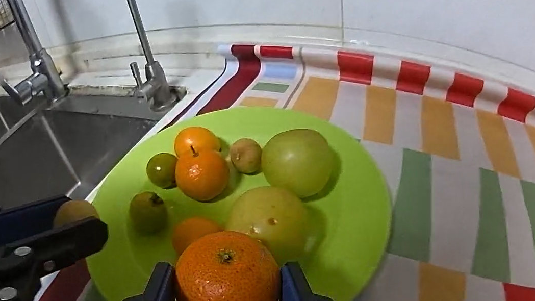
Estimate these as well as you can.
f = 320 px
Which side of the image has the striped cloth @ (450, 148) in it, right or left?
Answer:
Right
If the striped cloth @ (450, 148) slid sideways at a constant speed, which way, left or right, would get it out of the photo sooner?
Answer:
Right
